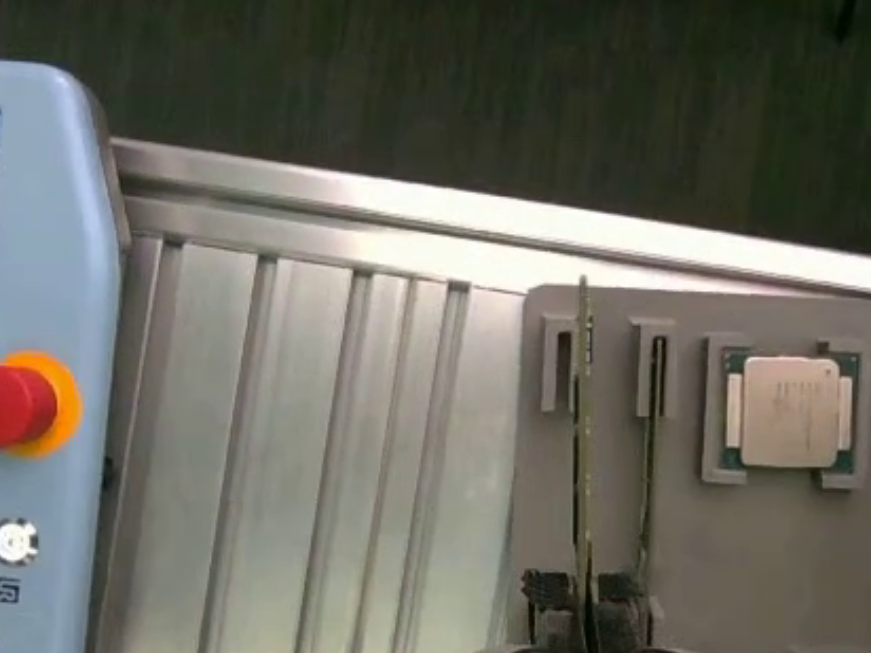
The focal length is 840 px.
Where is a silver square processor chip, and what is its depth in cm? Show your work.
Location: (789, 415)
Opposite edges: (790, 358), (790, 468)
Size in the image = 468 - 358 = 110 px
Real size ≈ 4.2 cm
Distance from the camera = focal length · real size / size in the image = 840 · 4.2 / 110 = 32.1 cm
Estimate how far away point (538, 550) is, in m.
0.33
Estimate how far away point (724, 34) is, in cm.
119.0
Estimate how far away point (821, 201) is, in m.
1.19
